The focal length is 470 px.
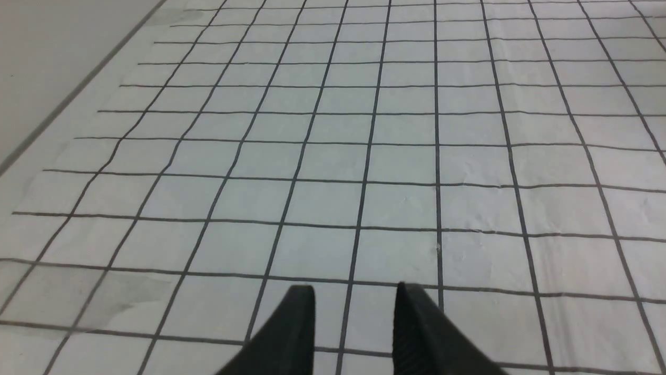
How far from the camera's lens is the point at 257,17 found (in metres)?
0.50

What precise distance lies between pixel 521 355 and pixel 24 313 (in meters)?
0.24

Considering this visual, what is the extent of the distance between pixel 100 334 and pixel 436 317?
0.20 metres

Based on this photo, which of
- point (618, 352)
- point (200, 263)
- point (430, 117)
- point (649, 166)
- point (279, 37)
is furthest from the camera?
point (279, 37)

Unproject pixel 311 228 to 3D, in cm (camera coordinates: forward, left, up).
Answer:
(27.7, 1.2, -2.4)

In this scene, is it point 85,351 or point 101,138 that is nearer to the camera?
point 85,351

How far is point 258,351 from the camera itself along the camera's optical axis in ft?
0.27

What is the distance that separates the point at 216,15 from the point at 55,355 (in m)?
0.39

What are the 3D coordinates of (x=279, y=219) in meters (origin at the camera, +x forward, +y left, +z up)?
(0.284, 0.032, -0.019)

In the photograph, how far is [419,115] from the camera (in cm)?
35.5

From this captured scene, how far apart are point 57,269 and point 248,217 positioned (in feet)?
0.35

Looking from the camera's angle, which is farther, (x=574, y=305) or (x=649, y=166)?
(x=649, y=166)

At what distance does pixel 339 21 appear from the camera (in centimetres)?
48.2

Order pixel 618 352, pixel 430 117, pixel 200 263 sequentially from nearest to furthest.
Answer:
pixel 618 352, pixel 200 263, pixel 430 117

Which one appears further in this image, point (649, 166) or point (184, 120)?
point (184, 120)

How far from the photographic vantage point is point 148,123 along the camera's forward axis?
367mm

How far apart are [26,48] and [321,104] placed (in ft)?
1.04

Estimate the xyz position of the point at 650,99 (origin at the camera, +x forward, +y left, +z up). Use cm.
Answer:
(35.2, -23.4, 6.5)

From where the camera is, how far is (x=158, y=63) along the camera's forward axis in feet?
1.43

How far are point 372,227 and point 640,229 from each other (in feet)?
0.48

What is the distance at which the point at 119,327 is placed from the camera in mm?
235

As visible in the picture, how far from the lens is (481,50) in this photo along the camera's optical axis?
422 millimetres

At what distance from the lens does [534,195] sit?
28.5cm
